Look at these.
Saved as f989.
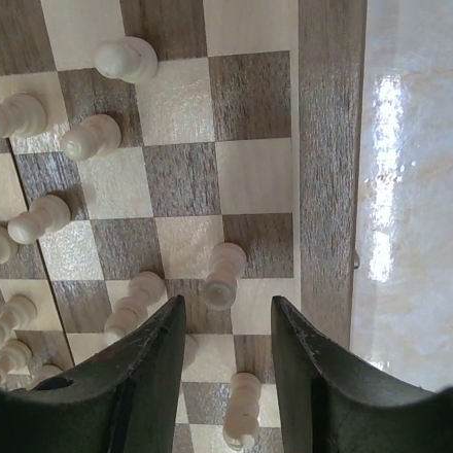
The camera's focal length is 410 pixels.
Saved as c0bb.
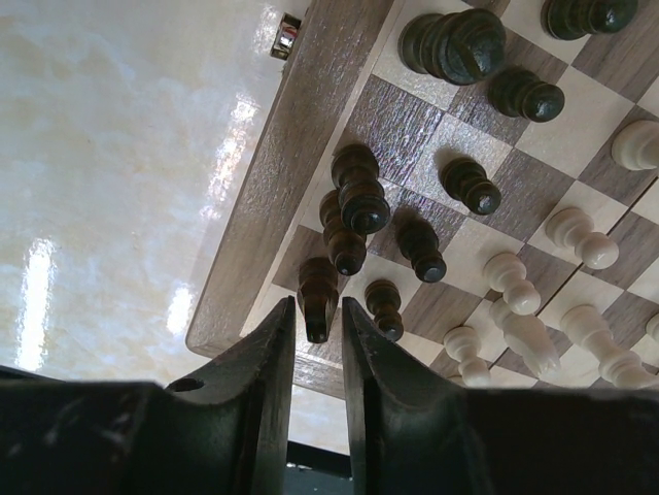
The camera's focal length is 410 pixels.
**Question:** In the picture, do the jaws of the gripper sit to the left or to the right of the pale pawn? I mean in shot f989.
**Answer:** Right.

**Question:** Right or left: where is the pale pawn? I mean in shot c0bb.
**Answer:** Right.

